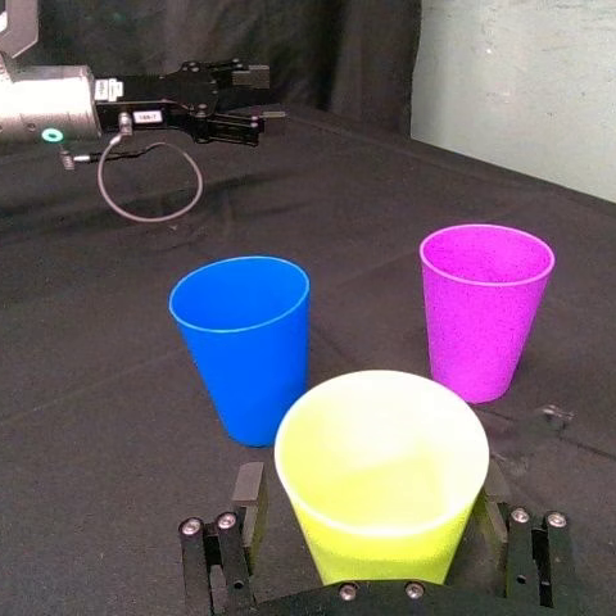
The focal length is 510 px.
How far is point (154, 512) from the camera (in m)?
0.231
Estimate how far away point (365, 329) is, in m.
0.340
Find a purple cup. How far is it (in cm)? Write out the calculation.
Position in the image: (487, 272)
Endpoints: (487, 225), (487, 401)
Size in pixels = 401 - 225 = 176 px
Physical size ~ 9.5 cm
Distance = focal length * physical size / size in pixels = 510 * 9.5 / 176 = 27.5 cm
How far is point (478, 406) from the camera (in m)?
0.274
